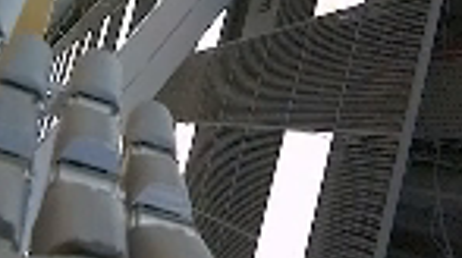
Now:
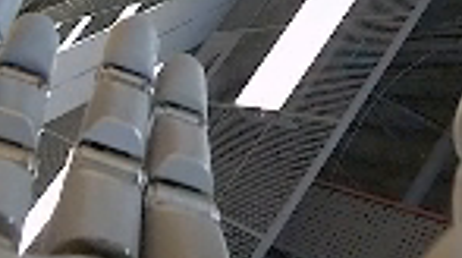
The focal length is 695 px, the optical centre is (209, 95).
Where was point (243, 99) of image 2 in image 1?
[321, 8]
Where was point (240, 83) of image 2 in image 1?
out of view
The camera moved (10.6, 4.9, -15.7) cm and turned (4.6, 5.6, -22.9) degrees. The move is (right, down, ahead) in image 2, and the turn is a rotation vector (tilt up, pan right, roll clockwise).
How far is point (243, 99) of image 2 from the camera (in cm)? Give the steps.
Match in image 1: (321, 8)
Lens distortion: small, but non-square pixels can throw off triangulation
Depth ≈ 385.5 cm
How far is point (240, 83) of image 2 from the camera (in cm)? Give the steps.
Match in image 1: out of view, so can't triangulate
Depth ≈ 406.4 cm
